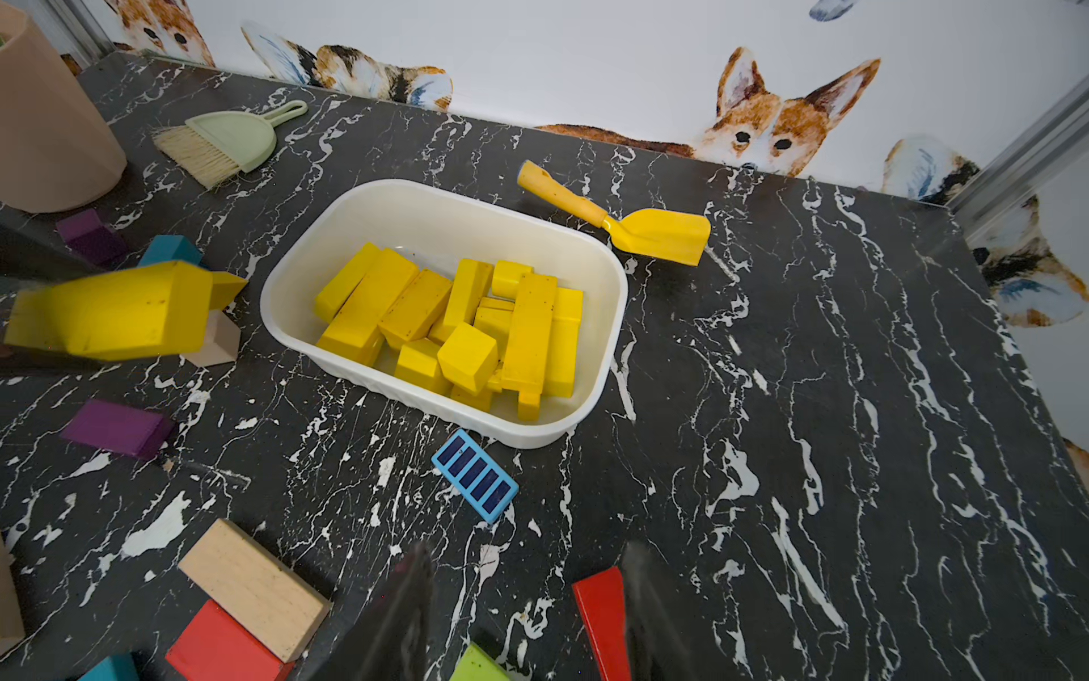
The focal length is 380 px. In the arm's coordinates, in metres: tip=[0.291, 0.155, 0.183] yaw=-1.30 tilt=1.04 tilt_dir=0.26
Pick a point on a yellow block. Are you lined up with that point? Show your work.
Yellow block: at (417, 308)
Spot straight below the gripper: (523, 591)
Offset right in the picture ≈ -0.083 m
Offset up in the picture ≈ 0.167 m
Picture right, in the arm's axes = (cos(yaw), sin(yaw)) = (cos(-1.30), sin(-1.30)) = (0.267, -0.964)
Picture up, in the arm's axes = (-sin(yaw), cos(yaw)) = (0.964, 0.267)
Move = offset right × picture right + offset up × picture up = -0.083 × (0.267, -0.964) + 0.167 × (0.964, 0.267) = (0.139, 0.125) m
Goal = tip + move = (0.291, 0.155) + (0.139, 0.125) = (0.430, 0.280) m
Distance to move = √(0.139² + 0.125²) = 0.187 m
Lined up (within 0.02 m)? 0.187 ≥ 0.02, so no
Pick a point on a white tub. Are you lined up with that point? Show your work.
White tub: at (437, 225)
Spot straight below the gripper: (523, 591)
Offset right in the picture ≈ -0.083 m
Offset up in the picture ≈ 0.261 m
Picture right, in the arm's axes = (cos(yaw), sin(yaw)) = (cos(-1.30), sin(-1.30)) = (0.267, -0.964)
Picture up, in the arm's axes = (-sin(yaw), cos(yaw)) = (0.964, 0.267)
Move = offset right × picture right + offset up × picture up = -0.083 × (0.267, -0.964) + 0.261 × (0.964, 0.267) = (0.229, 0.150) m
Goal = tip + move = (0.291, 0.155) + (0.229, 0.150) = (0.520, 0.305) m
Distance to move = √(0.229² + 0.150²) = 0.274 m
Lined up (within 0.02 m)? 0.274 ≥ 0.02, so no
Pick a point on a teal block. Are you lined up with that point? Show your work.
Teal block: at (172, 247)
Spot straight below the gripper: (523, 591)
Offset right in the picture ≈ -0.309 m
Offset up in the picture ≈ 0.233 m
Picture right, in the arm's axes = (cos(yaw), sin(yaw)) = (cos(-1.30), sin(-1.30)) = (0.267, -0.964)
Picture up, in the arm's axes = (-sin(yaw), cos(yaw)) = (0.964, 0.267)
Move = offset right × picture right + offset up × picture up = -0.309 × (0.267, -0.964) + 0.233 × (0.964, 0.267) = (0.142, 0.360) m
Goal = tip + move = (0.291, 0.155) + (0.142, 0.360) = (0.433, 0.515) m
Distance to move = √(0.142² + 0.360²) = 0.387 m
Lined up (within 0.02 m)? 0.387 ≥ 0.02, so no
